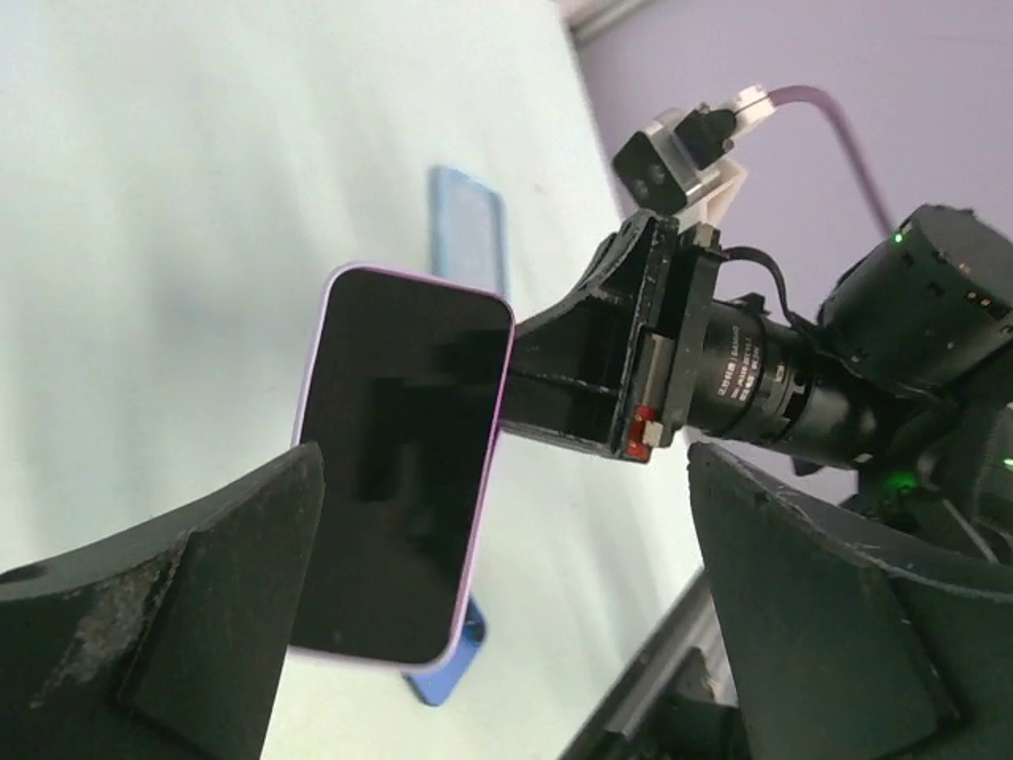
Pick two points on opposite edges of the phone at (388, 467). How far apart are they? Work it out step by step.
Physical size ~ 14.3 cm
Edges: (356, 657), (422, 278)
Apparent size = sqrt((422 - 356)**2 + (657 - 278)**2) = 385 px
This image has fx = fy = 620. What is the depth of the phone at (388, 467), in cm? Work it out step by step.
Depth = focal length * physical size / apparent size = 620 * 14.3 / 385 = 23.0 cm
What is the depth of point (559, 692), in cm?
49.5
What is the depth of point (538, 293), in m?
0.587
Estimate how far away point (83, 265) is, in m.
0.293
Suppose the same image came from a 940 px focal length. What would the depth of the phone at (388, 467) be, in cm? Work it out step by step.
Depth = focal length * physical size / apparent size = 940 * 14.3 / 385 = 34.9 cm
